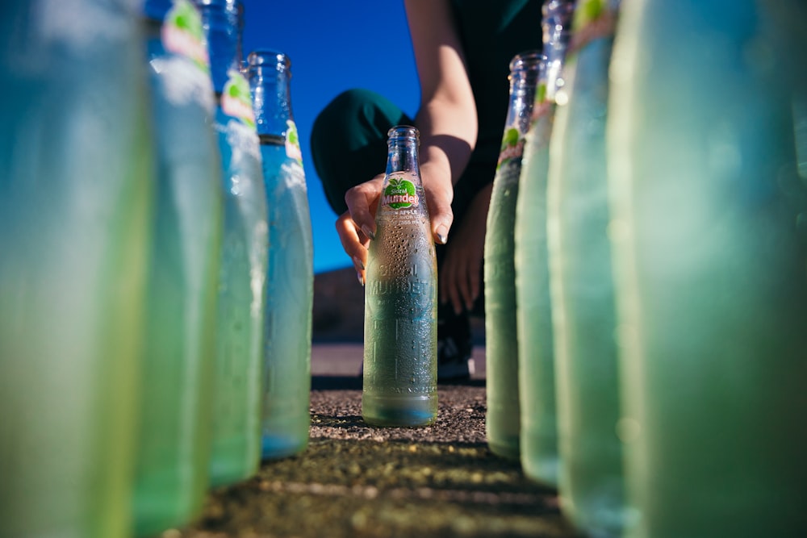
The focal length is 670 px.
farther from camera: the black shoe seen at (453, 348) than the glass bottle seen at (283, 260)? Return a boolean.
=> True
From the camera, how far is the point at (680, 9)? Answer in a sentence.
=> From the look of it, the point at (680, 9) is 288 mm from the camera.
What's the distance to the point at (49, 266) from the camera position? Answer in a sentence.
=> The camera sees the point at (49, 266) at a depth of 273 mm.
If you measured straight from the black shoe seen at (453, 348) to the point at (118, 195) with a ruler, what would you get? Answer in a sentence.
=> The Euclidean distance from the black shoe seen at (453, 348) to the point at (118, 195) measures 652 mm.
how far away is the point at (693, 126) from the glass bottle seen at (283, 260)
Answer in a sentence.
=> The real-world distance between the glass bottle seen at (283, 260) and the point at (693, 126) is approximately 246 mm.
Compute the depth of the point at (118, 195) in camera coordinates. Answer in a sentence.
=> The camera sees the point at (118, 195) at a depth of 282 mm.
Checking: how far is the point at (693, 126) from my camera right now? Answer in a sentence.
=> From where the picture was taken, the point at (693, 126) is about 283 mm away.
